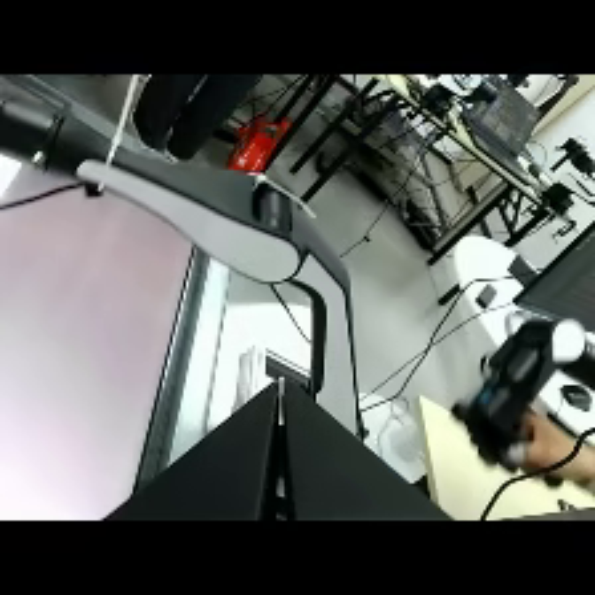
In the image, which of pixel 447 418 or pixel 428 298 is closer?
pixel 447 418

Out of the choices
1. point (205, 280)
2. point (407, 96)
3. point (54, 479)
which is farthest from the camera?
point (407, 96)

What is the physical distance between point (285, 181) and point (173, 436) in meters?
2.603

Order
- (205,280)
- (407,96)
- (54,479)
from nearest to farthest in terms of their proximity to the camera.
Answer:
(54,479), (205,280), (407,96)

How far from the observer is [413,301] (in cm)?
315.8

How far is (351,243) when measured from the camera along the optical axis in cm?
323.1

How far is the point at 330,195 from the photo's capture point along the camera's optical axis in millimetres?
3452

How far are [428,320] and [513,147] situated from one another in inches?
36.64

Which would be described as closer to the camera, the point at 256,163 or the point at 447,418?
the point at 447,418

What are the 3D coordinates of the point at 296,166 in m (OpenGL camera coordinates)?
(0.101, 0.764, -3.437)

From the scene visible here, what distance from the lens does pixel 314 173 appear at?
3.554 meters

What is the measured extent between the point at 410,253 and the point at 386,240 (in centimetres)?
17.7

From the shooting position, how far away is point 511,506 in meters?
1.095

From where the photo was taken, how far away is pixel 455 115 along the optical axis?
9.529ft

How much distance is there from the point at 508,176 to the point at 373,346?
0.993m

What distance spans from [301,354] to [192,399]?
267mm

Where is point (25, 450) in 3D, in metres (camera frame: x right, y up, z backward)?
(-0.262, -0.149, -0.663)

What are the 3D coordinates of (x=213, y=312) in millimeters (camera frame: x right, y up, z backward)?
(-98, -7, -985)

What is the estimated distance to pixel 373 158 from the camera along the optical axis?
13.720 ft

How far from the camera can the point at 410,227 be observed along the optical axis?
383.1 centimetres

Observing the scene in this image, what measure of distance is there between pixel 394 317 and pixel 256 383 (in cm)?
209.8

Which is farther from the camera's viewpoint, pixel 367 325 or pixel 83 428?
pixel 367 325

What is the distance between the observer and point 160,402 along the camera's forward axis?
0.816 meters
